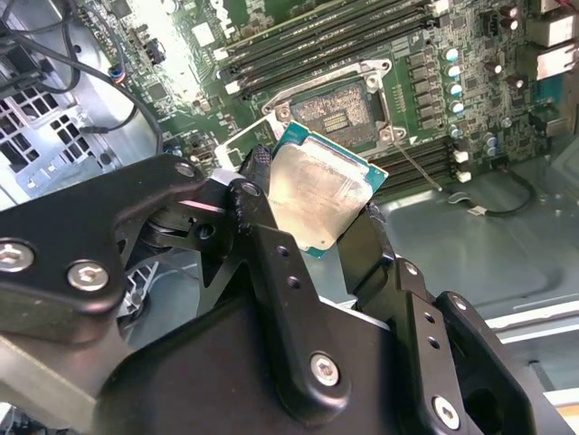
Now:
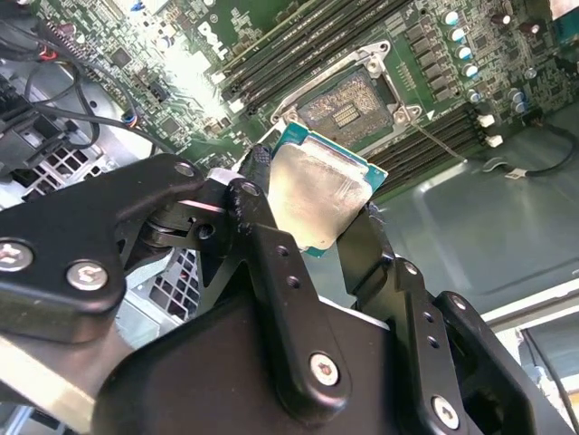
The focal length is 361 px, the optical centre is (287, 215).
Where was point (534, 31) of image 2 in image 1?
[518, 85]
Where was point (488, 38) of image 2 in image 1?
[478, 81]
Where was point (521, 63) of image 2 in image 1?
[500, 112]
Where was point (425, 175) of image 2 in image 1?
[395, 195]
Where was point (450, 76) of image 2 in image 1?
[438, 108]
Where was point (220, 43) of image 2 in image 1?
[229, 21]
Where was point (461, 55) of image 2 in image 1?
[452, 91]
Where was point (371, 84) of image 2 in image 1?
[366, 98]
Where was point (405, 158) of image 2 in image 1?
hidden
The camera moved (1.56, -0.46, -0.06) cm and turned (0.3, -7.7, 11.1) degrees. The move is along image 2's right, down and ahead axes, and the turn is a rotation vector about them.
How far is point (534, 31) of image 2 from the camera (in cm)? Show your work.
Match in image 1: (518, 85)
Lens distortion: small
Without the rotation = (518, 85) rotated by (-0.3, 7.7, -11.1) degrees = (559, 23)
Disparity in x = 559 − 534 = 25 px
Pixels from centre = 559 − 287 = 272 px
Depth = (focal length × move right − pixels from centre × move ahead) ÷ disparity = (361 × 1.56 − 272 × (-0.06)) ÷ 25 = (563.16 − (-16.32)) ÷ 25 = 579.48 ÷ 25 = 23.2 cm
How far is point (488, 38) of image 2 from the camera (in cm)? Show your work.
Match in image 1: (478, 81)
Lens distortion: small
Without the rotation = (478, 81) rotated by (-0.3, 7.7, -11.1) degrees = (512, 31)
Disparity in x = 512 − 488 = 24 px
Pixels from centre = 512 − 287 = 225 px
Depth = (focal length × move right − pixels from centre × move ahead) ÷ disparity = (361 × 1.56 − 225 × (-0.06)) ÷ 24 = (563.16 − (-13.5)) ÷ 24 = 576.66 ÷ 24 = 24.0 cm
